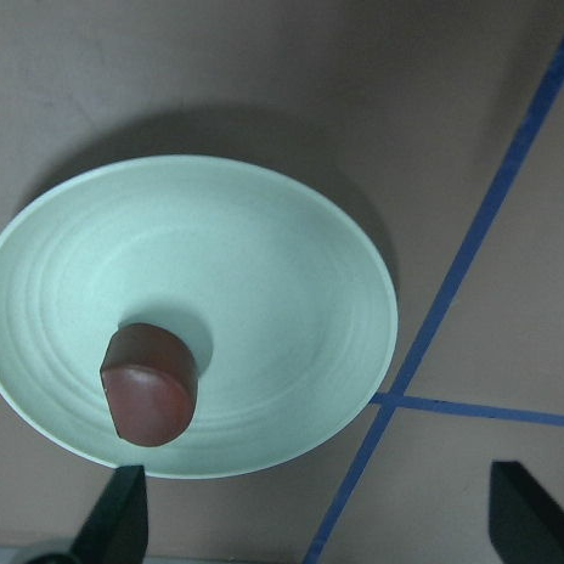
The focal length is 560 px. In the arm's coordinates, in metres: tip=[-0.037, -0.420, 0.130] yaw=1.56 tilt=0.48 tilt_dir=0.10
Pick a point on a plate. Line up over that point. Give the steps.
Plate: pixel (209, 248)
Spot straight below the gripper: (280, 246)
Error right in the picture ≈ -0.033 m
Error up in the picture ≈ 0.000 m
Picture right, in the arm's axes = (cos(yaw), sin(yaw)) = (cos(1.56), sin(1.56)) = (0.011, 1.000)
Picture up, in the arm's axes = (-sin(yaw), cos(yaw)) = (-1.000, 0.011)
Move = error right × picture right + error up × picture up = -0.033 × (0.011, 1.000) + 0.000 × (-1.000, 0.011) = (0.000, -0.033) m
Target = tip + move = (-0.037, -0.420) + (0.000, -0.033) = (-0.037, -0.453) m
Distance to move = √(0.000² + (-0.033)²) = 0.033 m
Lined up to begin with (within 0.02 m)? 0.033 ≥ 0.02, so no
